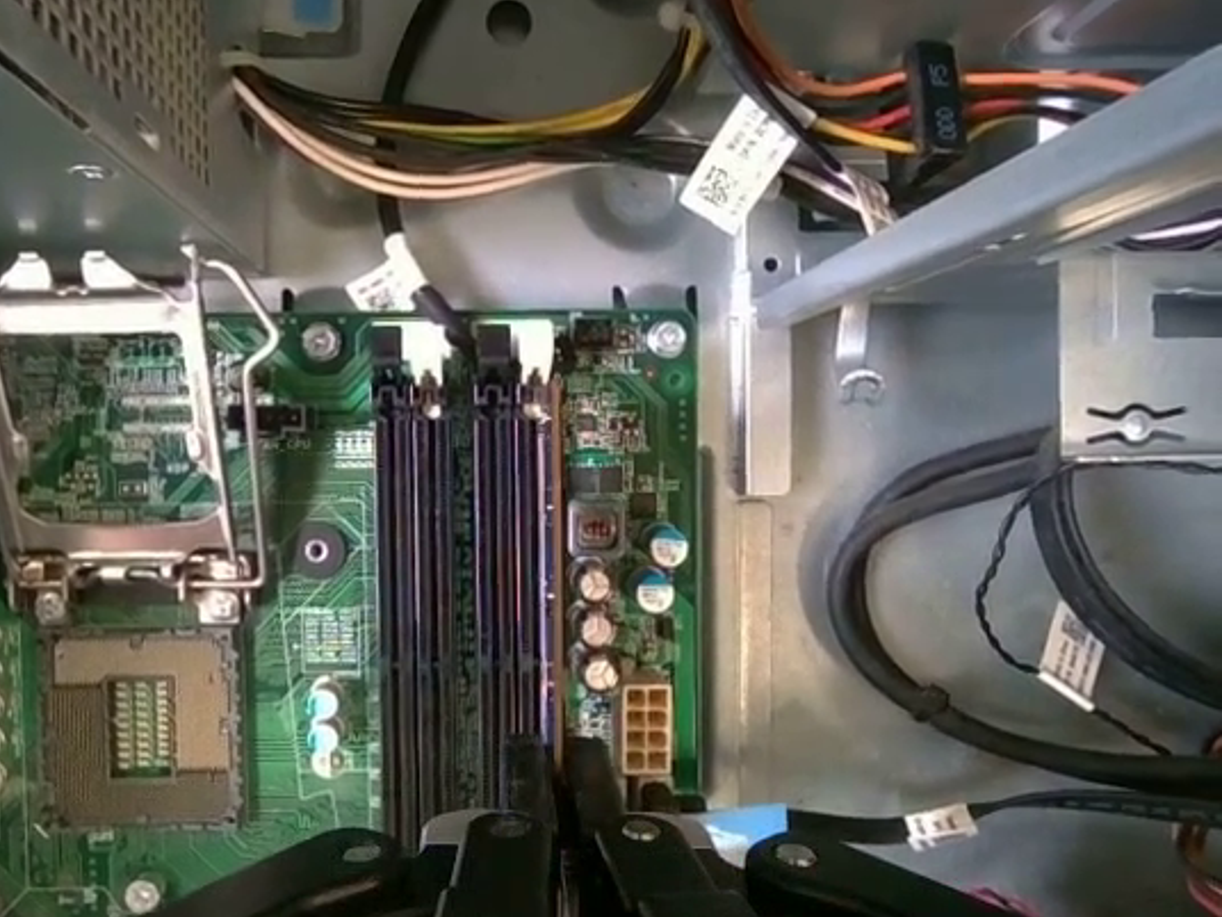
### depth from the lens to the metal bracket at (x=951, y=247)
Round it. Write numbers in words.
Twelve centimetres.

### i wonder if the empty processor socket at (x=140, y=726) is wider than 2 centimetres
Yes.

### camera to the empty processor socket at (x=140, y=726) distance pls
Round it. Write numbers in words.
Nineteen centimetres.

